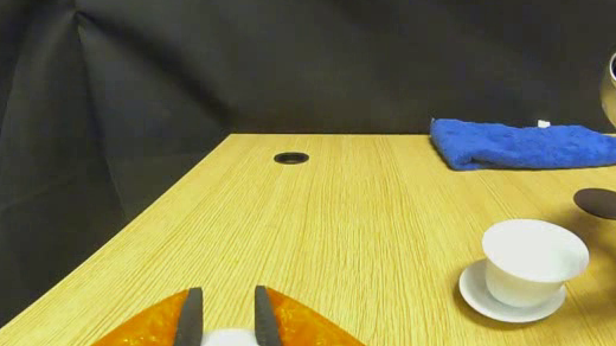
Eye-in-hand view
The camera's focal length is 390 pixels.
Give me the range from the camera to the spot at pixel 55,266.
20.9 inches.
Depth reading at the spot at pixel 309,161?
23.7 inches.
The spot at pixel 132,184 is further than the spot at pixel 507,18 by how much?
6.2 inches.
How far is the spot at pixel 309,161 from the spot at pixel 55,266?
19.0 inches.
